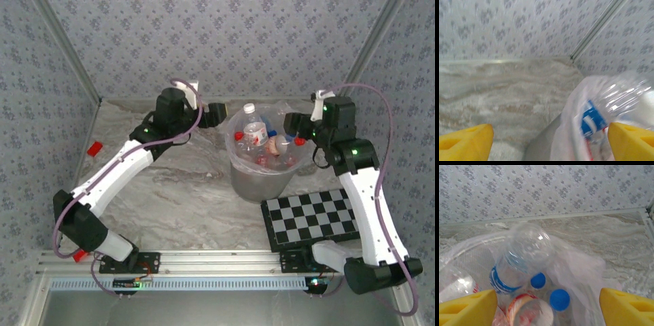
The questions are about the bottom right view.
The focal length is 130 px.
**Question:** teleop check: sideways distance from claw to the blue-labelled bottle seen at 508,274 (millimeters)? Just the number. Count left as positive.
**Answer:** 61

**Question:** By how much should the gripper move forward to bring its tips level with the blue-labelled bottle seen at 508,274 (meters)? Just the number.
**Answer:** 0.096

